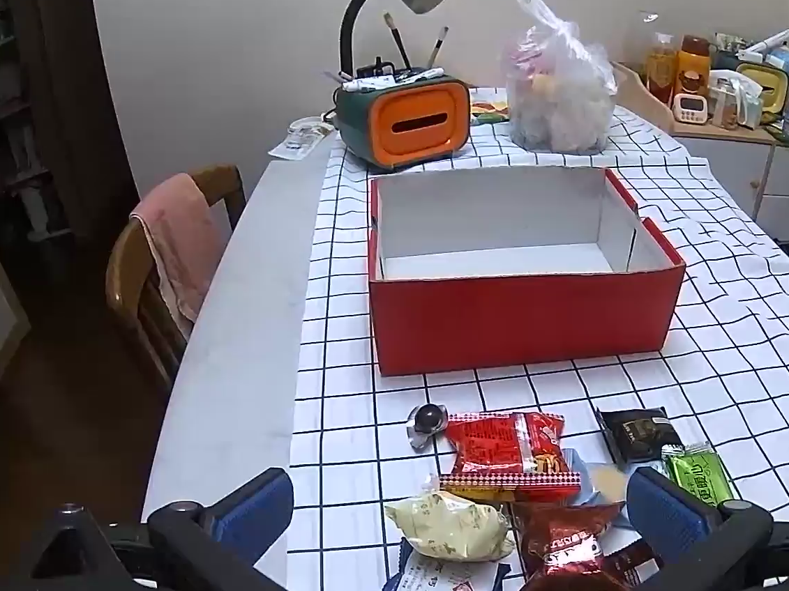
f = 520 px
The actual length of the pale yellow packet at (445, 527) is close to 7 cm.
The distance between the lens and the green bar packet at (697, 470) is 37 cm.
